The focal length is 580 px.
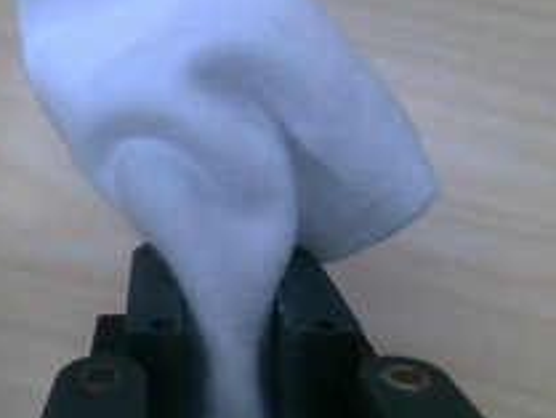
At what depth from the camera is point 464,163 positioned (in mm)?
162

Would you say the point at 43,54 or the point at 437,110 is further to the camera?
the point at 437,110

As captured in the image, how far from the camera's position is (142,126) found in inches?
3.28

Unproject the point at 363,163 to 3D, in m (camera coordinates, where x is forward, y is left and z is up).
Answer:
(0.090, -0.012, 0.007)

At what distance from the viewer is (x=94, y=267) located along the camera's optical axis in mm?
153

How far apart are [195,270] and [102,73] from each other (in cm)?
3.2

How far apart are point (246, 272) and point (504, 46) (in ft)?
0.363

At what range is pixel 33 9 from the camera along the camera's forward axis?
83 mm

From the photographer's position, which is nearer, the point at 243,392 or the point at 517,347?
the point at 243,392

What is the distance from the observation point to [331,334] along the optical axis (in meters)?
0.077

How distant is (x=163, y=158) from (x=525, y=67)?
11.6cm

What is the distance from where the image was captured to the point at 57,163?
15.4 cm

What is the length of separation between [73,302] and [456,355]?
102mm

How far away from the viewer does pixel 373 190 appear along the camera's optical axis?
0.092 metres

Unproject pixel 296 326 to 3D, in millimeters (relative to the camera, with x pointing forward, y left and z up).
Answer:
(79, -2, -16)

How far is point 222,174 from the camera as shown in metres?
0.086

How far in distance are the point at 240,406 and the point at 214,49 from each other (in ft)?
0.173

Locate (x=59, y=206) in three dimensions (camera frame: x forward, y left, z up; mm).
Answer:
(153, 60, 1)

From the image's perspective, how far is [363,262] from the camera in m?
0.157

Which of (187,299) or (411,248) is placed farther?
(411,248)

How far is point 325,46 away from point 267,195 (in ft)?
0.073
